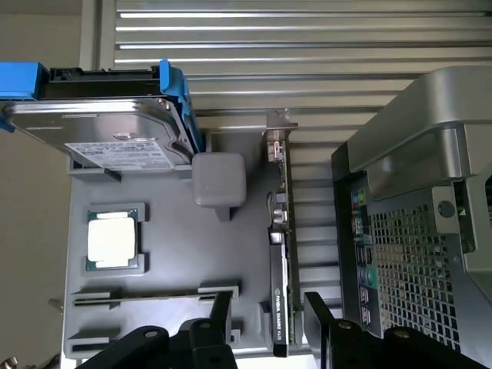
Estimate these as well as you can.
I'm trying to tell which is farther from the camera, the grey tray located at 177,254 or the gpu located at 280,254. The grey tray.
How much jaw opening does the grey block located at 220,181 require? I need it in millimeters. 28 millimeters.
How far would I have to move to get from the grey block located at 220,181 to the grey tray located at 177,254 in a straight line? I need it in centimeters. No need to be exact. 15 centimeters.
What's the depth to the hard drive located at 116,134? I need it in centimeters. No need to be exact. 19 centimeters.
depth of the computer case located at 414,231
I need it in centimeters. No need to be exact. 19 centimeters.
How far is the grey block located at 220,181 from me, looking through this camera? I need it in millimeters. 159 millimeters.
